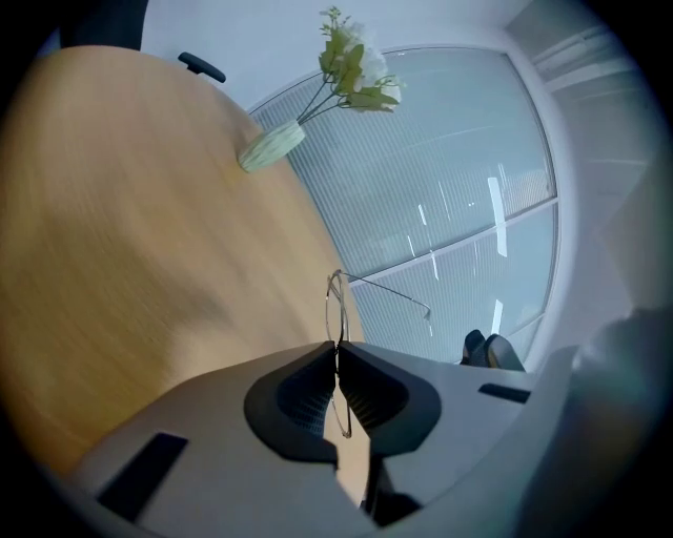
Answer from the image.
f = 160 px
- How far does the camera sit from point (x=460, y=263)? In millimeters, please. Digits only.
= 775
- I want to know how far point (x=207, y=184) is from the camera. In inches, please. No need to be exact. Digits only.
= 6
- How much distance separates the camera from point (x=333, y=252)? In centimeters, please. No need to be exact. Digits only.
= 72
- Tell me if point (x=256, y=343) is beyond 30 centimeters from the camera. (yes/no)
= No
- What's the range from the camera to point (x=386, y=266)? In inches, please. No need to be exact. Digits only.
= 33
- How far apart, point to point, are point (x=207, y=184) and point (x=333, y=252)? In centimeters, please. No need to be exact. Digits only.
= 59
